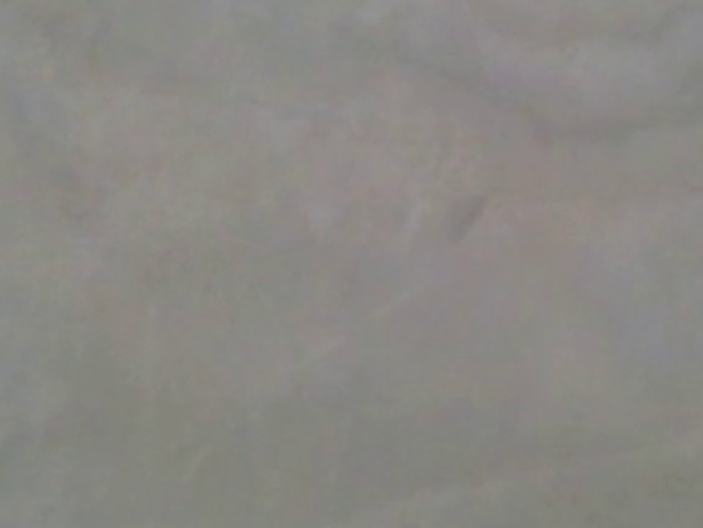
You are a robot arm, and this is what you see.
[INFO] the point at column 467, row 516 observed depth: 148 mm
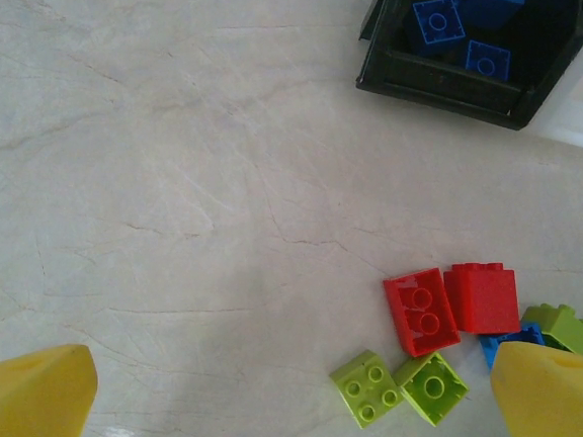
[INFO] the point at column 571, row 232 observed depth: 293 mm
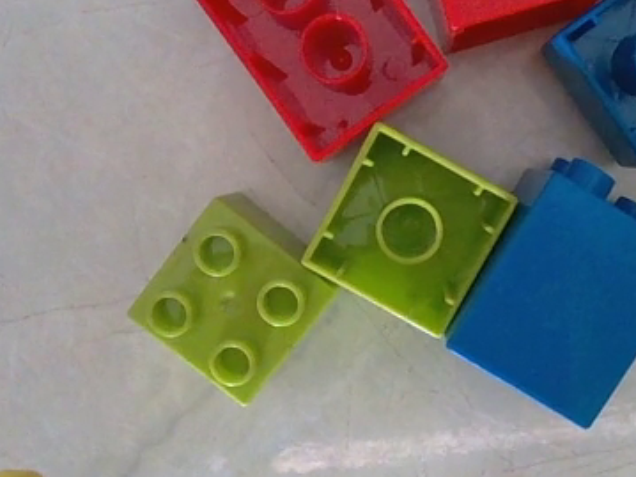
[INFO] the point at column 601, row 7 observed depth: 123 mm
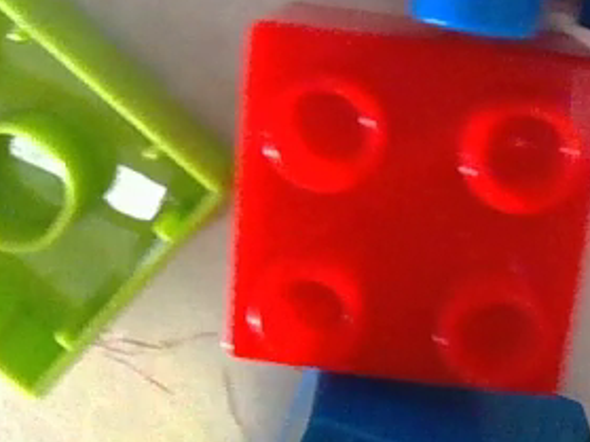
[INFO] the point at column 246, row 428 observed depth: 104 mm
